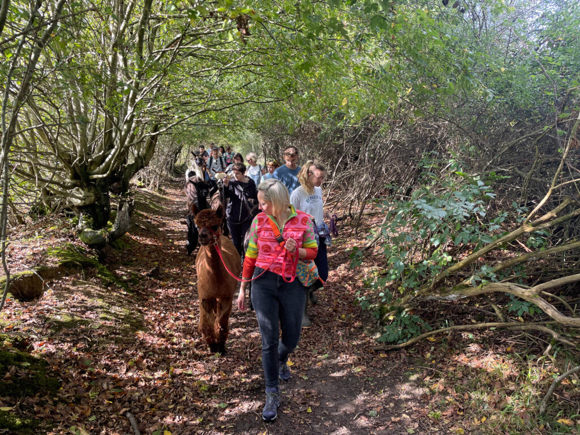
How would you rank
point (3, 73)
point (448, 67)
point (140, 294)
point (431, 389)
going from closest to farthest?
point (3, 73) → point (431, 389) → point (448, 67) → point (140, 294)

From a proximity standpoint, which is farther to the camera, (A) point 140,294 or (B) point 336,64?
(A) point 140,294

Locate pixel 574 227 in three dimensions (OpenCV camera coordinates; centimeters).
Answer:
(353, 12, 405)

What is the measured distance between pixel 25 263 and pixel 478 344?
5.97m

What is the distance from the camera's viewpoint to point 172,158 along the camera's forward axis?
2520 centimetres

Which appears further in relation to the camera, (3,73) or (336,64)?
(336,64)

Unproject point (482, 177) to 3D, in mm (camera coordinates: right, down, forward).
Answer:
(2453, -509, 4160)

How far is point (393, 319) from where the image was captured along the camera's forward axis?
4.41m

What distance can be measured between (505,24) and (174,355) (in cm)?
695

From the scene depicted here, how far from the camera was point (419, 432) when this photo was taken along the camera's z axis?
300 centimetres

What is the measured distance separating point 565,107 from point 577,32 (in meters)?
1.25

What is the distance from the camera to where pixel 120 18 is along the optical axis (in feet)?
18.2

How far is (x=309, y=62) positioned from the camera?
3.48 meters

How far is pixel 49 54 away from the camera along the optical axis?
4.72m

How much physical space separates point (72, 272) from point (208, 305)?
2442mm

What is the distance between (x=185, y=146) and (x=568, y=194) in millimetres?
36884

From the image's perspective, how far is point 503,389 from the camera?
10.3ft

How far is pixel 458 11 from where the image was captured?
4887mm

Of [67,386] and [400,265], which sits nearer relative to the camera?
[67,386]

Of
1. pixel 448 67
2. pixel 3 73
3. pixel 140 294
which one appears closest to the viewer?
pixel 3 73

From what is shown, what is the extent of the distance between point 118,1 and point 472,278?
6765 millimetres

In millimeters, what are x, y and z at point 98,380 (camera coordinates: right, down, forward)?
(-1910, 1622, 3248)

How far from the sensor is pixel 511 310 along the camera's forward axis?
3381 millimetres
